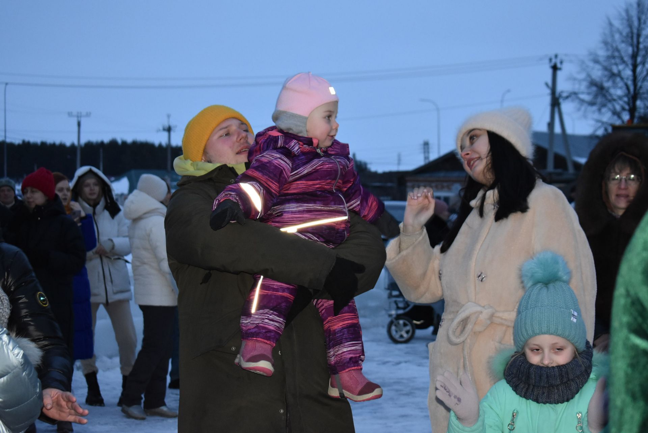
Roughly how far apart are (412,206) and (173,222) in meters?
1.23

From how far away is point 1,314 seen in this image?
2.38 metres

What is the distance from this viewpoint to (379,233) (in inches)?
117

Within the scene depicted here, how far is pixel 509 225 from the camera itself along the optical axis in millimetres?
3119

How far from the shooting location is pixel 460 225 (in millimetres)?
3457

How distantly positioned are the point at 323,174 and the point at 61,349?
3.92 feet

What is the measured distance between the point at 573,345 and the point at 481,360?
19.5 inches

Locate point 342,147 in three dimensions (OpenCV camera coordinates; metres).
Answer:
(0.08, -0.30, 3.05)

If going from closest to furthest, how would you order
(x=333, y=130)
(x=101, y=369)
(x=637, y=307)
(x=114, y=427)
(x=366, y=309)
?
(x=637, y=307), (x=333, y=130), (x=114, y=427), (x=101, y=369), (x=366, y=309)

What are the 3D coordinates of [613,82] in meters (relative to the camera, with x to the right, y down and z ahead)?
(14.44, -6.69, 35.12)

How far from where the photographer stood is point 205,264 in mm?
2461

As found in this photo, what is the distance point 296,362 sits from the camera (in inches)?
103

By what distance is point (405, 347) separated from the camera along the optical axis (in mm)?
9727

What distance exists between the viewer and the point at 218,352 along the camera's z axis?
8.55 ft

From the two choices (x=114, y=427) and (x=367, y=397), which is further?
(x=114, y=427)

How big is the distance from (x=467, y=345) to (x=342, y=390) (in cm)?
71

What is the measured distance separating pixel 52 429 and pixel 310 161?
4.40 m

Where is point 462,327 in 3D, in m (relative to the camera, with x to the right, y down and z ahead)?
(0.62, 0.50, 3.16)

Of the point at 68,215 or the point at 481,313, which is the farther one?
the point at 68,215

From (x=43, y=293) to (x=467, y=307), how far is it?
1747 mm

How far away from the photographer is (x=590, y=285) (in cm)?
304

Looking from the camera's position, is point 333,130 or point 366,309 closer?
point 333,130

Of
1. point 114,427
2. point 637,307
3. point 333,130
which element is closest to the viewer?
point 637,307
